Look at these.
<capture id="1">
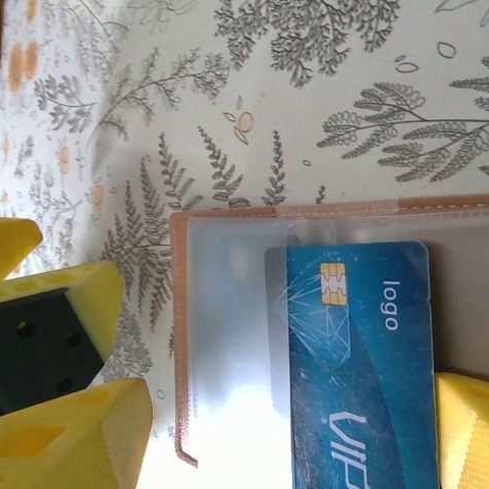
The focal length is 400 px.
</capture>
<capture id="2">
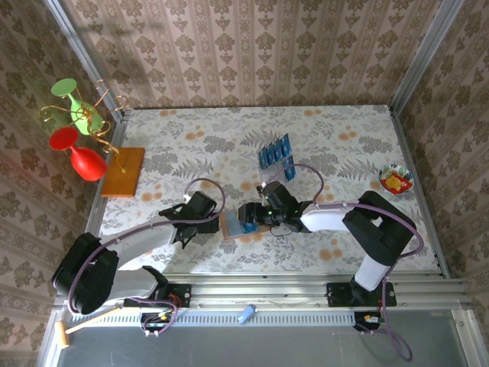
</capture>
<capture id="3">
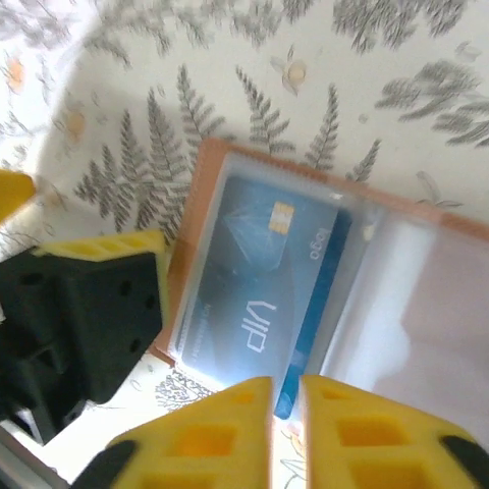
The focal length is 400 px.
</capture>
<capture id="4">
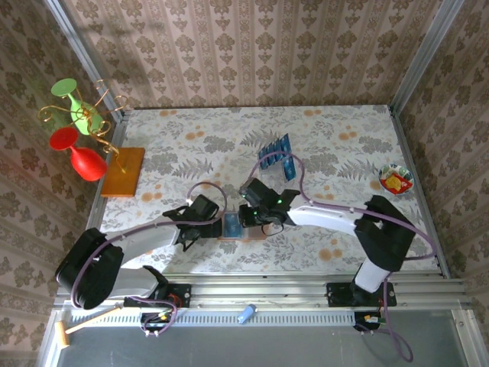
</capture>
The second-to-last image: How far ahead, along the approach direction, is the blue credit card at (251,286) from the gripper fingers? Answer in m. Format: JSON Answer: {"result_m": 0.070}
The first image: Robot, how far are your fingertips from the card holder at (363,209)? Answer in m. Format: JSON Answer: {"result_m": 0.054}
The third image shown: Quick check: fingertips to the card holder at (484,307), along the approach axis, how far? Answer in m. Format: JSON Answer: {"result_m": 0.043}
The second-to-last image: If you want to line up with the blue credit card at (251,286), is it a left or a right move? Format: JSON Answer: {"result": "left"}
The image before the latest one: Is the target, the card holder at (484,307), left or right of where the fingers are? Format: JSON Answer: {"result": "right"}
